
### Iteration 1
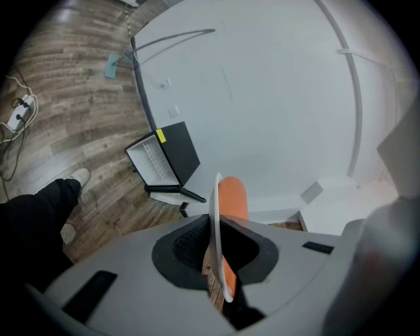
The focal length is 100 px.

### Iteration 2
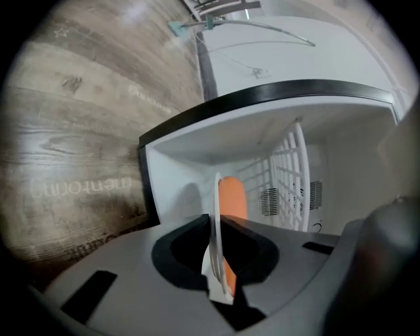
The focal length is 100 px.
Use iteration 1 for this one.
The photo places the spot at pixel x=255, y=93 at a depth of 22.6 inches.
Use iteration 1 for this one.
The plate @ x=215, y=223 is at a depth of 3.8 inches.
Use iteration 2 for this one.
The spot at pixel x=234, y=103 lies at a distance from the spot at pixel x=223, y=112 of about 0.5 inches.
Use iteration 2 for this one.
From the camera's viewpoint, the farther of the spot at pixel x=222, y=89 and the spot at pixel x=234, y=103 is the spot at pixel x=222, y=89.
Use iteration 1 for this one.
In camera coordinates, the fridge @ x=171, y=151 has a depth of 23.5 inches.
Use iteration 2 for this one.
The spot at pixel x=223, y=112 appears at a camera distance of 3.5 inches.
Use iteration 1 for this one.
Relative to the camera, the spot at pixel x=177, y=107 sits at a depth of 30.4 inches.
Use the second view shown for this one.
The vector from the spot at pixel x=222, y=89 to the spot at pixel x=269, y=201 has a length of 23.7 inches.
